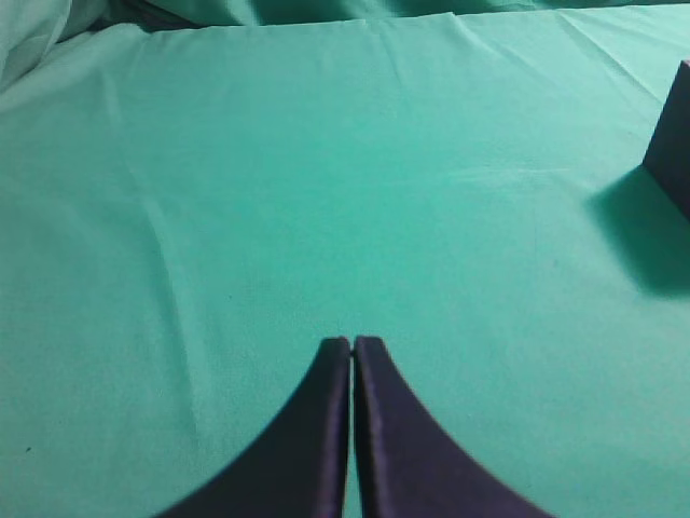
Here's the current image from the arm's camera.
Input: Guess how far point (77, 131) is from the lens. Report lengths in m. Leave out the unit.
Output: 0.450
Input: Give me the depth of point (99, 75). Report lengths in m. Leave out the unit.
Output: 0.526
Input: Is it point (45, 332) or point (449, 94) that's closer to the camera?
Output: point (45, 332)
